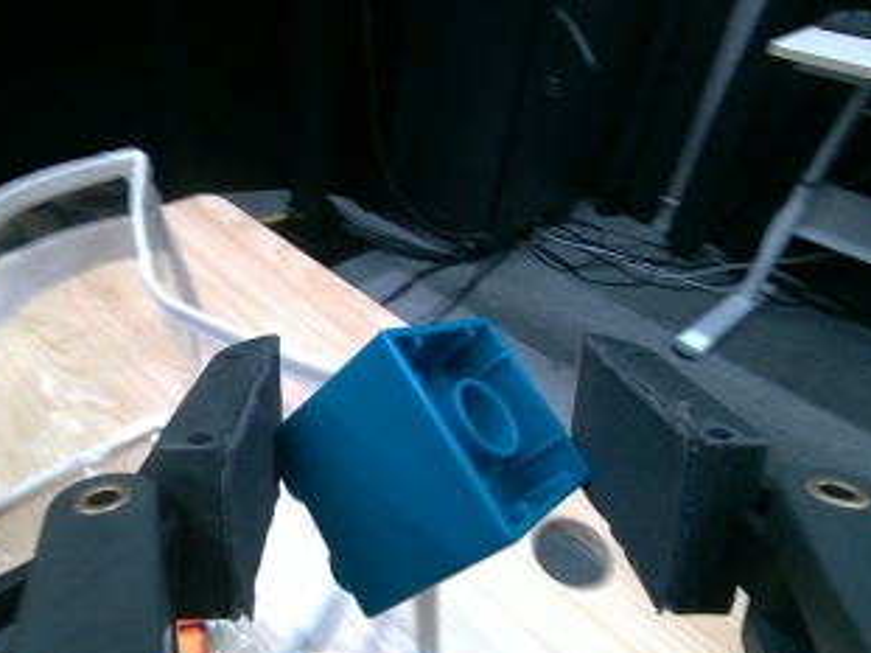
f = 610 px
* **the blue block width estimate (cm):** 3
